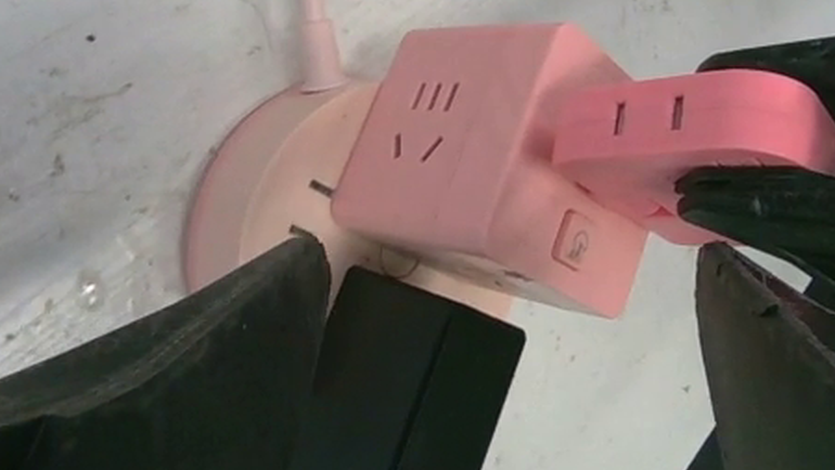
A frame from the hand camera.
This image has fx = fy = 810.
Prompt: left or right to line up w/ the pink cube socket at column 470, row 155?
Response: left

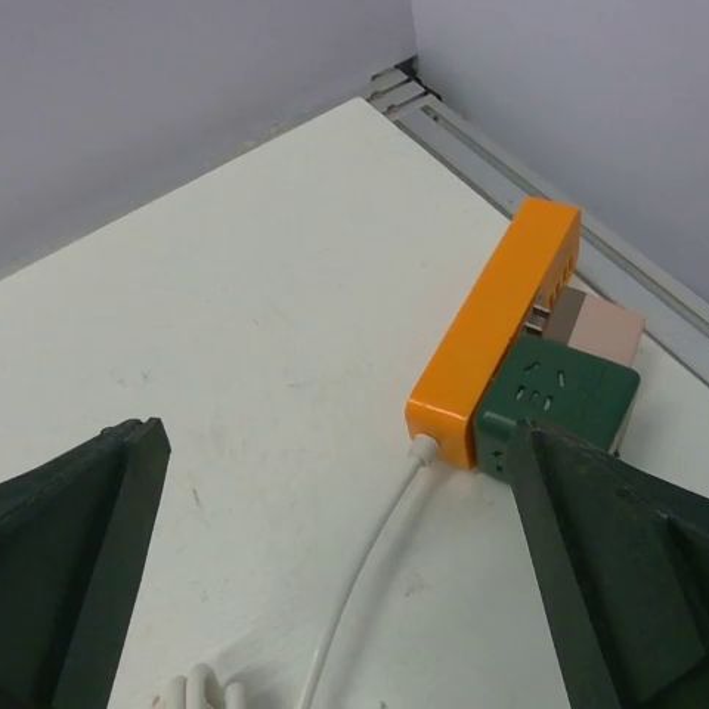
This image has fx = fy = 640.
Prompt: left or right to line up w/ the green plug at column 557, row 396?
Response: right

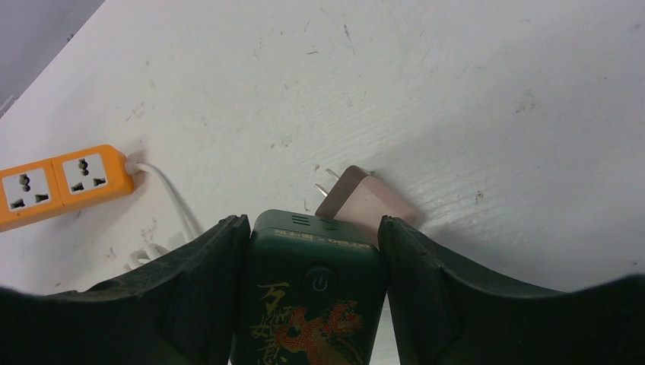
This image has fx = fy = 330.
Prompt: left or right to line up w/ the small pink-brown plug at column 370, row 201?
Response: right

